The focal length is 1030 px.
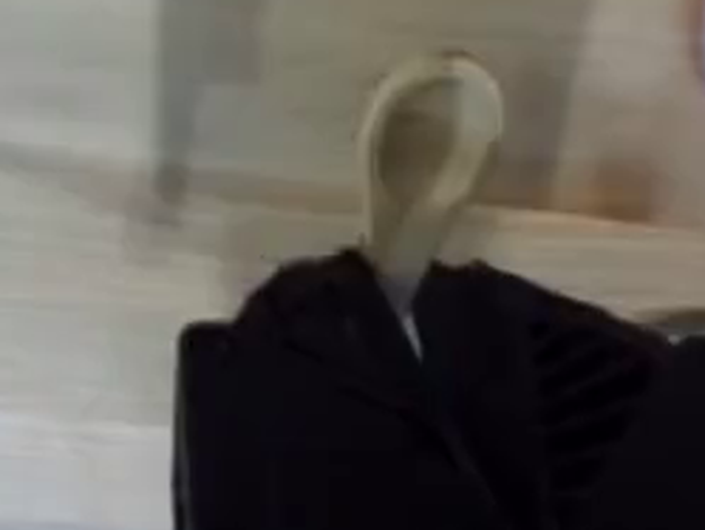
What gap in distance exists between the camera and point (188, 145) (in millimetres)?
273

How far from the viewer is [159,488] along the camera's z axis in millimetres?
336

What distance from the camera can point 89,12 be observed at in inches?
9.81

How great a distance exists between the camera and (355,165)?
0.284 m

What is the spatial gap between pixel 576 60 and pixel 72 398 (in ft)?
0.572

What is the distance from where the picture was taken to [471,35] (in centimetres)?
26.9

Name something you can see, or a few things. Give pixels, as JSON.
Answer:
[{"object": "wooden spoon", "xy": [426, 174]}]

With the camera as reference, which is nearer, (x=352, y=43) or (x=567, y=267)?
(x=352, y=43)

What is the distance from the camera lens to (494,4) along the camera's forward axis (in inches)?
10.45

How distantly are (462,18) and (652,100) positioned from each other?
0.187 ft

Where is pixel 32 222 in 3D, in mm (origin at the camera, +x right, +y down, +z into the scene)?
(-89, -12, 279)

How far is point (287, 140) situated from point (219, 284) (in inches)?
1.95

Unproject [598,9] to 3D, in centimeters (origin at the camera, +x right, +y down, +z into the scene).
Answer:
(6.0, -6.4, 27.1)

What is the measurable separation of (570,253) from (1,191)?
162mm

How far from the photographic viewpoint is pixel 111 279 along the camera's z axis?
0.958 feet

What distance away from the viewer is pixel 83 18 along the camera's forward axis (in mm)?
250

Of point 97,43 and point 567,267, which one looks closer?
point 97,43

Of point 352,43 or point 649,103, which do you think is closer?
point 352,43
